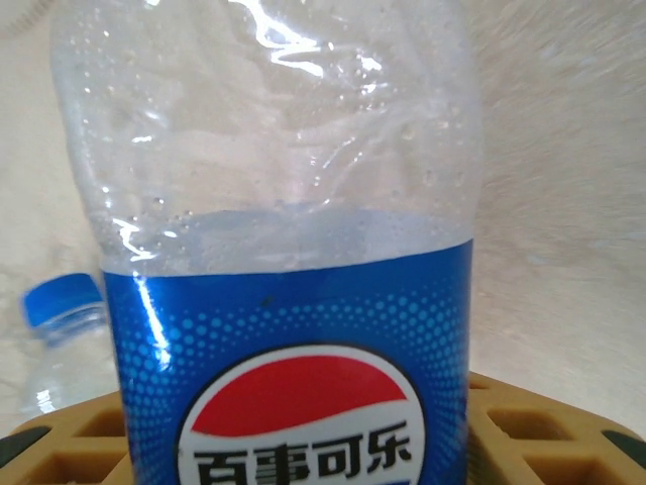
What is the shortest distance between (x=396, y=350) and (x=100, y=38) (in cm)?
21.9

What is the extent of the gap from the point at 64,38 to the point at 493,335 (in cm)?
24.6

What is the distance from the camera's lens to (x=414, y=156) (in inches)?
5.83

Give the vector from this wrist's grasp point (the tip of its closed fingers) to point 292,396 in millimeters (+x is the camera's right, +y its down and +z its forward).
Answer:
(-4, -15, -47)

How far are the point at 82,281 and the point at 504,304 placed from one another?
0.545 feet

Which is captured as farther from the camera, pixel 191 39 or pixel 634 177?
pixel 191 39

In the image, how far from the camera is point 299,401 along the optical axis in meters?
0.047

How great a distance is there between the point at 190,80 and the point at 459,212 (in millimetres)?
132

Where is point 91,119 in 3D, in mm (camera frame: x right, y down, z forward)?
(-117, -61, 201)

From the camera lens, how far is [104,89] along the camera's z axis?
0.645ft

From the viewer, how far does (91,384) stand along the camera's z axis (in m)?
0.160

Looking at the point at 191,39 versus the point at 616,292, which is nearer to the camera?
the point at 616,292

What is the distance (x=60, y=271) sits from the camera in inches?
8.54

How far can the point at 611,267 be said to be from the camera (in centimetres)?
12.7

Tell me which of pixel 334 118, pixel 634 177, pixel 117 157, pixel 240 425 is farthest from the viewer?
pixel 117 157

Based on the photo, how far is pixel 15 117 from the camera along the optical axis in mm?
222

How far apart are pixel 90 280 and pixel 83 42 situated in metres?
0.123

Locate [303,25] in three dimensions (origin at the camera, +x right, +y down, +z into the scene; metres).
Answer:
(-0.007, -0.086, 0.160)

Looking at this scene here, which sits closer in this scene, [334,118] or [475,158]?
[475,158]

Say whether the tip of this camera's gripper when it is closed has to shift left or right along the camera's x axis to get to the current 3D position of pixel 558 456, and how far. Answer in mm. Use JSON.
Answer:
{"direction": "right", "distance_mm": 34}

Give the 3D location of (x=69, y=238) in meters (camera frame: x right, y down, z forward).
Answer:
(-0.136, -0.001, 0.213)

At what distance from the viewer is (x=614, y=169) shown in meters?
0.125

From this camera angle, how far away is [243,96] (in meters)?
0.172

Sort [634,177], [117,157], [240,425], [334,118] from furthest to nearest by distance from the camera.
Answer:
[117,157] > [334,118] > [634,177] > [240,425]

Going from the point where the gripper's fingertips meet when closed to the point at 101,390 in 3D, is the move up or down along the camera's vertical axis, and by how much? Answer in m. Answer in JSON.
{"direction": "down", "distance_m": 0.027}

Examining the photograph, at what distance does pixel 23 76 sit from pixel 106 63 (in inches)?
2.45

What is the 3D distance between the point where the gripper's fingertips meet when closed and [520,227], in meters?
0.088
